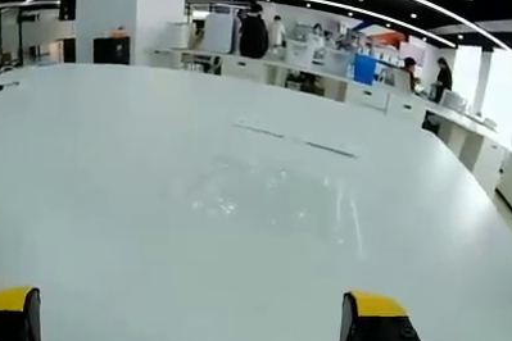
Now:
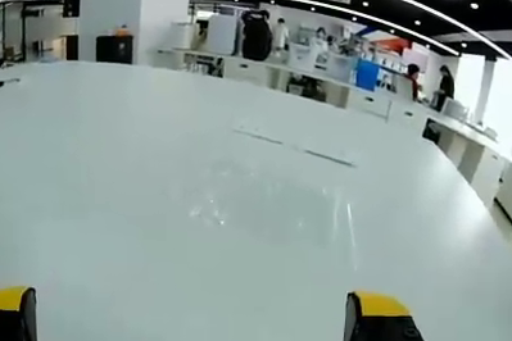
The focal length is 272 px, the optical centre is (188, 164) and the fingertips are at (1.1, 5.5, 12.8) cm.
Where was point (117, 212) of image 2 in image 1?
[119, 208]
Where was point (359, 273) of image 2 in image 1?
[363, 264]
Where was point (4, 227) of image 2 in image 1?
[7, 229]
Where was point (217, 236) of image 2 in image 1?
[218, 232]
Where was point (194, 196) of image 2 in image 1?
[194, 193]
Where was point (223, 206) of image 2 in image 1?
[224, 199]
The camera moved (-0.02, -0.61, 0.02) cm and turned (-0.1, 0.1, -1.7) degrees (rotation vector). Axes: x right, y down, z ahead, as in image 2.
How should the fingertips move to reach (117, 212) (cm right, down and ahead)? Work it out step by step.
In image 1: (119, 208)
Lens distortion: small
Corrected for the turn = (119, 208) rotated by (0.1, -0.1, 1.7) degrees = (117, 205)
Disparity in y = 205 − 212 = -7 px, too small to triangulate
Estimated depth ≈ 31.3 cm
Right of the camera ≈ -8.4 cm
Down from the camera ≈ 5.7 cm
From the fingertips = (right, down, depth) − fingertips = (-8.4, 5.7, 31.3) − (1.1, 5.5, 12.8) = (-9.5, 0.2, 18.5) cm
Is that point where the fingertips would close? no
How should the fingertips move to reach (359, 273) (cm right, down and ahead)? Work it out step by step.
In image 1: (363, 264)
Lens distortion: too large to triangulate
Estimated depth ≈ 24.2 cm
Right of the camera ≈ 19.2 cm
Down from the camera ≈ 12.2 cm
From the fingertips = (right, down, depth) − fingertips = (19.2, 12.2, 24.2) − (1.1, 5.5, 12.8) = (18.1, 6.7, 11.4) cm
Is that point where the fingertips would close? no
